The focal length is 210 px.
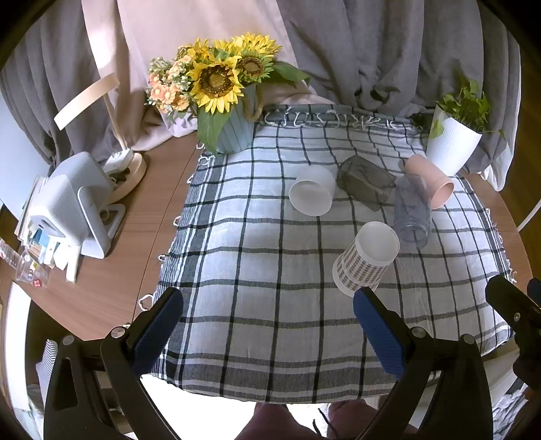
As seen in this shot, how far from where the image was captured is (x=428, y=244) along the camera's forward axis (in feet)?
0.946

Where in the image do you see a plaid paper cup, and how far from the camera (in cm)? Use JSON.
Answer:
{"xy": [367, 257], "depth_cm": 20.0}

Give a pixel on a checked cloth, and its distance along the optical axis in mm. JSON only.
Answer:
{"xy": [271, 271], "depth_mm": 296}

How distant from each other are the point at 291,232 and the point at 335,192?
0.121 m

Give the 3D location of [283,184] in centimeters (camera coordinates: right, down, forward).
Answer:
(3.0, -8.5, 39.1)

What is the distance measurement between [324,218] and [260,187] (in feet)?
0.443

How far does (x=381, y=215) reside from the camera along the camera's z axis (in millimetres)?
333

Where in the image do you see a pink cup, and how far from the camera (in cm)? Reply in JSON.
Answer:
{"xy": [429, 179], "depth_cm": 30.0}

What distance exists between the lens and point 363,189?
32.6cm

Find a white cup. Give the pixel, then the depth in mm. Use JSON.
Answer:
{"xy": [313, 195], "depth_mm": 312}

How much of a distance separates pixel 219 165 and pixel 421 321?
49.1 centimetres

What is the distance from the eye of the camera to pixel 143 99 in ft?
1.539

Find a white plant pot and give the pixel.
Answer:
(451, 146)

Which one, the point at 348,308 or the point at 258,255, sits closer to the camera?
the point at 348,308

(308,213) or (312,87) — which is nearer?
(308,213)

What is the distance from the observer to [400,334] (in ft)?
0.206

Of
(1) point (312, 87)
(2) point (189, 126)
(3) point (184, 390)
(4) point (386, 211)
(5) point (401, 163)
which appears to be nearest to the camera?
(3) point (184, 390)

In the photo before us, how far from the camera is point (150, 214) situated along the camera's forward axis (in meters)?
0.391

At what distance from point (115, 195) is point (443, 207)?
30.16 inches

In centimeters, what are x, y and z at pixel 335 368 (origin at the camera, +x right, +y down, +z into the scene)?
(8.5, 17.5, 21.0)

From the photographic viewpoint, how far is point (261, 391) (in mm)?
203

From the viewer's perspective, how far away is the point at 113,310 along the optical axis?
276 mm

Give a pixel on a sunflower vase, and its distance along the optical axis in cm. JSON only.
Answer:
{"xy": [233, 129], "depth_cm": 40.7}
